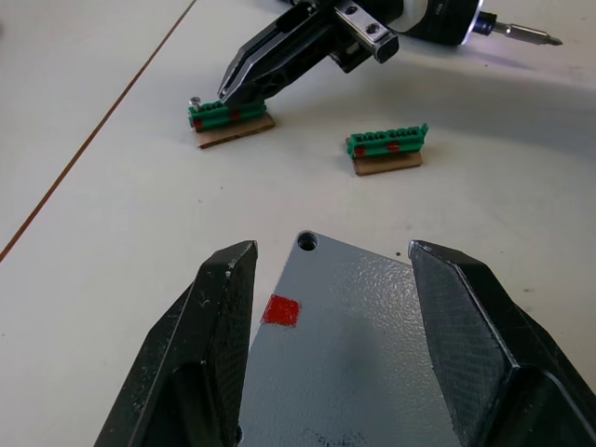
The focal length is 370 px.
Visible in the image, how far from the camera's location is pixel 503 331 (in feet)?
0.20

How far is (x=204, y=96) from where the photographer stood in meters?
0.26

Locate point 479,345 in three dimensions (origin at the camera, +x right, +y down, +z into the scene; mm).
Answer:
(32, 22, 64)

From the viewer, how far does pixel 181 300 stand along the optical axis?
0.07 m

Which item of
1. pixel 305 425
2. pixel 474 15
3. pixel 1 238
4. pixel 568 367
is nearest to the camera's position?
pixel 568 367

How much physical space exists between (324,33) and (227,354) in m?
0.20

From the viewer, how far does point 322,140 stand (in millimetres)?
241

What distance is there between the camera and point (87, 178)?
0.718 feet

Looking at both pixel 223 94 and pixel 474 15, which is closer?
pixel 223 94

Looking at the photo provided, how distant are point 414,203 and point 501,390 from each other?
0.556 ft

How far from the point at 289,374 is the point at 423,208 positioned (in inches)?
5.40

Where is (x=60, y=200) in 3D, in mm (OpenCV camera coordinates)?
(-138, -13, 210)

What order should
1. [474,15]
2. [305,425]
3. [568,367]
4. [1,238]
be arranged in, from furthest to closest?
[474,15], [1,238], [305,425], [568,367]

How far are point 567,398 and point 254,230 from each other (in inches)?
6.54

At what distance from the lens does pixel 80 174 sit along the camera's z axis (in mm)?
220

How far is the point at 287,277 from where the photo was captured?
13.9cm

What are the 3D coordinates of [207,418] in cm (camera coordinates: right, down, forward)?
(-1.6, 3.4, 6.2)

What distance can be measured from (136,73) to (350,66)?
0.519ft

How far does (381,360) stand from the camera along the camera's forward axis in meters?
0.12

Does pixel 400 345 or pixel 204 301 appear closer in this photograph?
pixel 204 301

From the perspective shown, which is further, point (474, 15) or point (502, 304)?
point (474, 15)

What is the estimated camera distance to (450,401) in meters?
0.07

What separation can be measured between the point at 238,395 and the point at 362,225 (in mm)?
147
